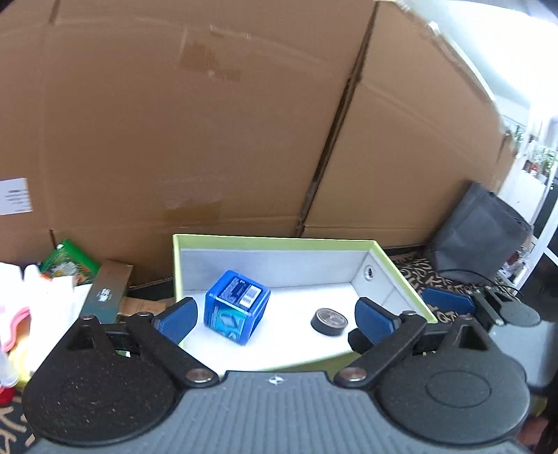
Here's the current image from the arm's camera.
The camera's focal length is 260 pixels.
Range to the box seen at <279, 242>? [centimetres] Roughly is fine. Leave out the unit.
31
